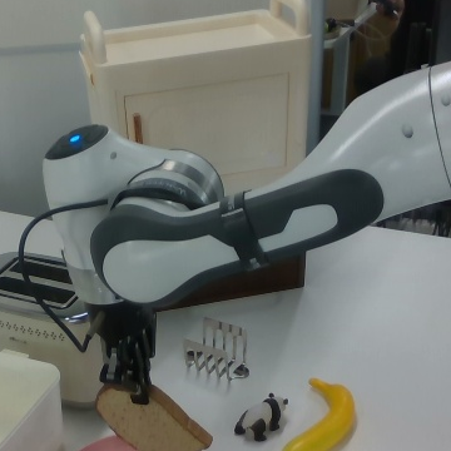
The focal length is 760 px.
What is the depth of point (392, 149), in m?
0.603
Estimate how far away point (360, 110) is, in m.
0.630
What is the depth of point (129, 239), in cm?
66.1
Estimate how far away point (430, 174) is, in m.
0.606
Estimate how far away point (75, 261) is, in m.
0.802
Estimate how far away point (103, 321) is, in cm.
85.0
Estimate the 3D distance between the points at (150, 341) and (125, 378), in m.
0.083
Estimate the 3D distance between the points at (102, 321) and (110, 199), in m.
0.156
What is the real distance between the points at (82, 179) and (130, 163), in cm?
5.0
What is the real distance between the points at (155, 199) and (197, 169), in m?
0.075
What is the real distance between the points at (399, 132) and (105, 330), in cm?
38.9
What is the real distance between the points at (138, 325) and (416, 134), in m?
0.373
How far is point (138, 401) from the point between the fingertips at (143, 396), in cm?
2.1
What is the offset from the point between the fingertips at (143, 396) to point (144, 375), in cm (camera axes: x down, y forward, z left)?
-2.9, -1.8, -0.1
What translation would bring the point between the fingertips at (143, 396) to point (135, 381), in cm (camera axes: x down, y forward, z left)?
-2.6, -5.6, 1.0
